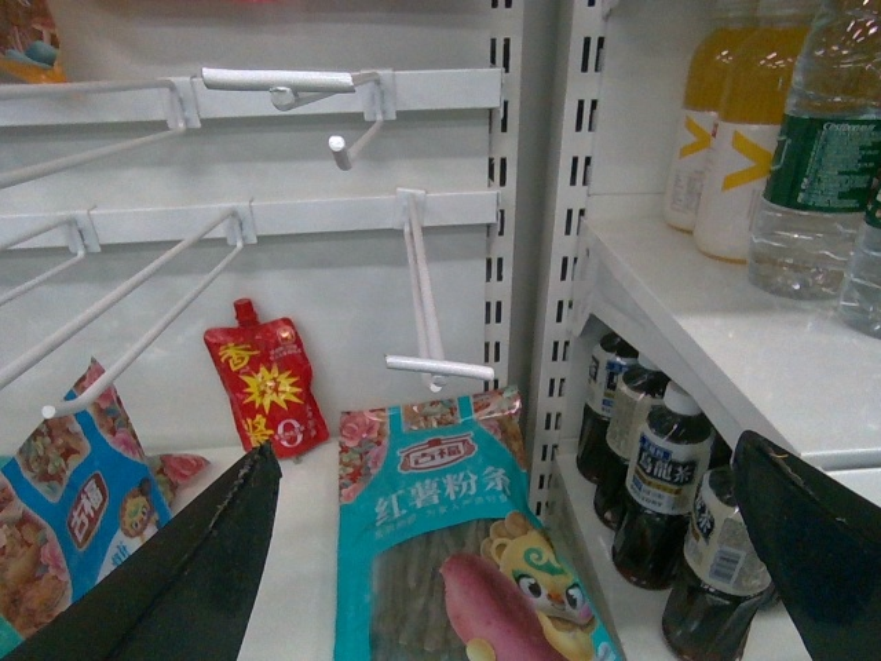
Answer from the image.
The displacement from the fingertips to the teal snack bag at [454, 551] in the end-effector frame is 0.007 m left, 0.291 m down and 0.219 m forward.
